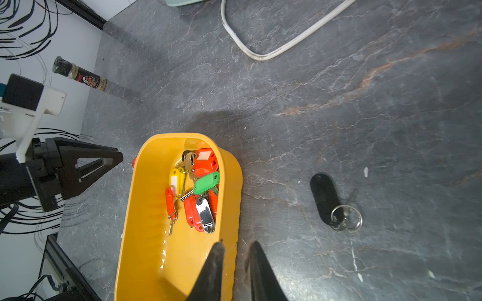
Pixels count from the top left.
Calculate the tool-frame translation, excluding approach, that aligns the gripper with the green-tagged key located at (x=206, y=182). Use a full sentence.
In gripper coordinates, pointing the fingers straight at the green-tagged key located at (x=206, y=182) calls for a shift of 4.2 cm left and 5.5 cm down.
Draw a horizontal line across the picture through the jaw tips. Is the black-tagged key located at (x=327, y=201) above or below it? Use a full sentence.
The black-tagged key located at (x=327, y=201) appears above the jaw tips in the picture.
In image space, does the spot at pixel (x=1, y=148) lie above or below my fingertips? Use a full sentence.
In the picture, the spot at pixel (x=1, y=148) is above the fingertips.
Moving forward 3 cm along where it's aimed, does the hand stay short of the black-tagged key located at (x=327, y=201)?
yep
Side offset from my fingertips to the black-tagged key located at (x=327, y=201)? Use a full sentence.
Lining my fingers up with the black-tagged key located at (x=327, y=201) takes a sideways move of 9.2 cm right.
